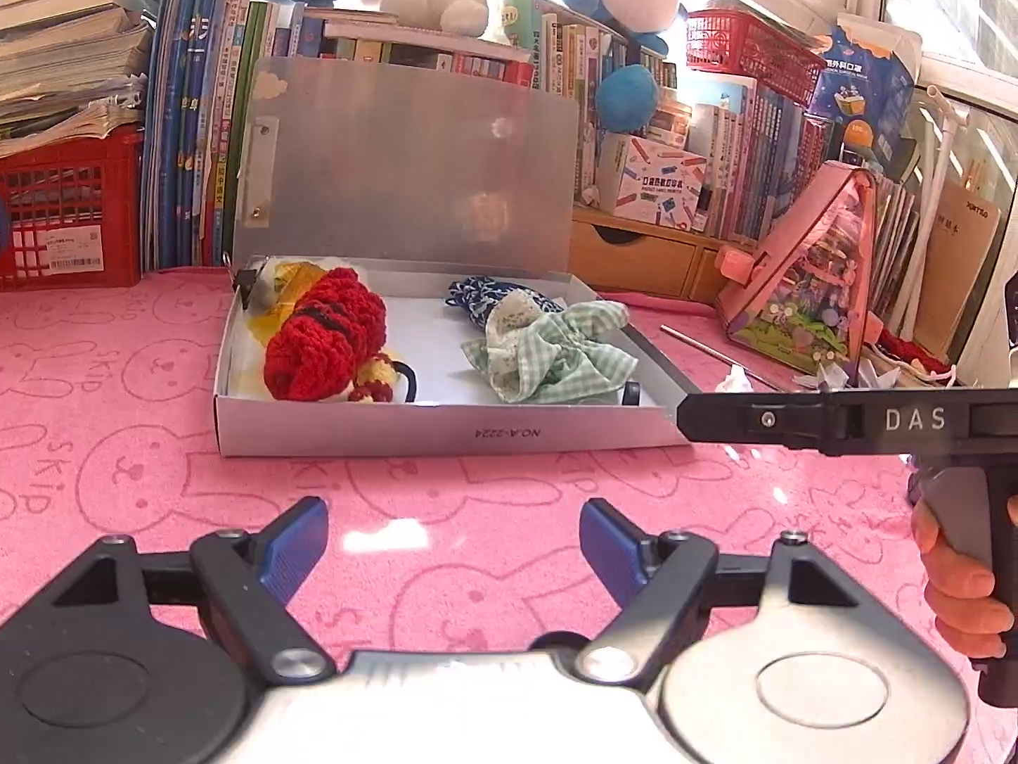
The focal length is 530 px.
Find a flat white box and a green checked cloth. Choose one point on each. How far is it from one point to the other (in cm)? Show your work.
Flat white box: pixel (441, 430), depth ≈ 26.6 cm
Green checked cloth: pixel (545, 358), depth ≈ 32.4 cm
Gap in the image plane ≈ 7.5 cm
Depth gap = 32.4 - 26.6 = 5.8 cm
Straight-line distance = sqrt(gap in the image plane^2 + depth gap^2) = sqrt(7.5^2 + 5.8^2) = 9.5 cm
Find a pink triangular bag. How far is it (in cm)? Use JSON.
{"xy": [814, 271], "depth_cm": 47.1}
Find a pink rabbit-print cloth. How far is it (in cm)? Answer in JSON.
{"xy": [67, 398], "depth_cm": 25.2}
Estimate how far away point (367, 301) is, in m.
0.278
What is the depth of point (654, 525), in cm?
25.7
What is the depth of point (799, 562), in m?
0.081
